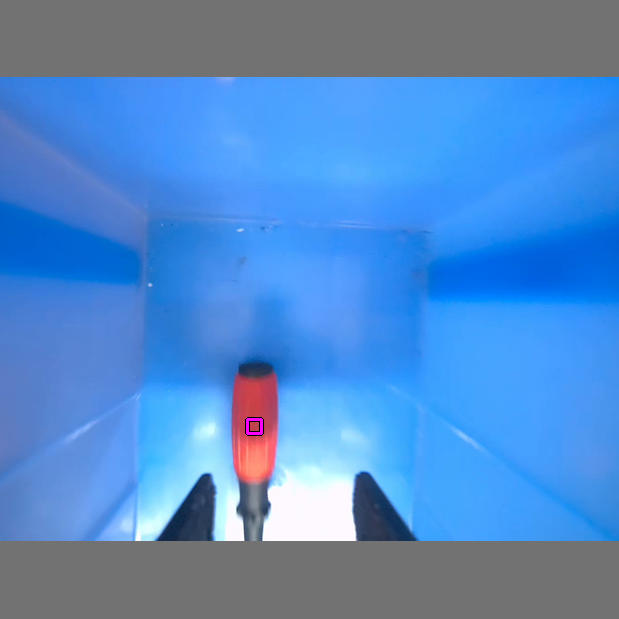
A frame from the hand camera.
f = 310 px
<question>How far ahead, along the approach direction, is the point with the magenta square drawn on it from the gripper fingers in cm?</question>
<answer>3 cm.</answer>
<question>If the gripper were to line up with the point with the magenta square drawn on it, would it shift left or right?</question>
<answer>Left.</answer>
